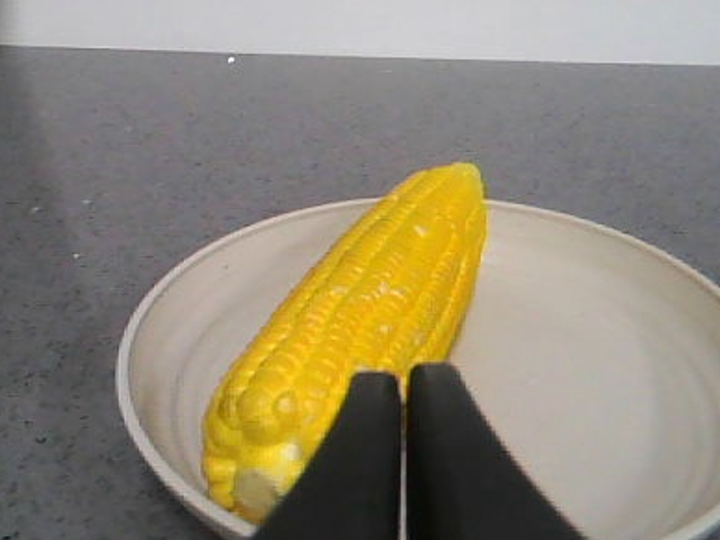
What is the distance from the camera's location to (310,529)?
8.0 centimetres

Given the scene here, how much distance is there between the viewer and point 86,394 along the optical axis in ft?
0.951

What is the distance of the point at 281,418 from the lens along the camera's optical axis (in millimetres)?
218

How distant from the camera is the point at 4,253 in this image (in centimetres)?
37.2

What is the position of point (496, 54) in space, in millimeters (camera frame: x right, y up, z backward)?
(96, 151, -628)

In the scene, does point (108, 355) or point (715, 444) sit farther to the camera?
point (108, 355)

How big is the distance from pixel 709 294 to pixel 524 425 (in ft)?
0.259

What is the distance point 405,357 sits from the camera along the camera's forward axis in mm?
252

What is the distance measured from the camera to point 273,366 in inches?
9.03

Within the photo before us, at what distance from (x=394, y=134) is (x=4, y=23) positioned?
12.71 inches

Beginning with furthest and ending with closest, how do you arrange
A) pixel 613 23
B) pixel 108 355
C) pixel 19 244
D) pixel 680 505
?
pixel 613 23 → pixel 19 244 → pixel 108 355 → pixel 680 505

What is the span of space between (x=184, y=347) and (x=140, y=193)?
154 mm

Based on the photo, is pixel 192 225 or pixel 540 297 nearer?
pixel 540 297

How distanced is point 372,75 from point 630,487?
41.4cm

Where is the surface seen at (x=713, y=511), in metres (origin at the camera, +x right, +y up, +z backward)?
(0.080, -0.054, -0.208)

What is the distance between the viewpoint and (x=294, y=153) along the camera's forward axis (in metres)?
0.468

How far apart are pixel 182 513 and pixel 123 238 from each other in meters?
0.166

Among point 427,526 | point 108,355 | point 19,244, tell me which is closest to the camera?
point 427,526

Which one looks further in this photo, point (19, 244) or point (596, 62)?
point (596, 62)

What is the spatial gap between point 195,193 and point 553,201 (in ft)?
0.542

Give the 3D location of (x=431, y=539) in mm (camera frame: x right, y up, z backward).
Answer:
(7, -24, -85)

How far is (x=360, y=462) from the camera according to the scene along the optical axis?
9.1 centimetres

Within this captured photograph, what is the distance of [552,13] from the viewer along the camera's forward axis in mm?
612
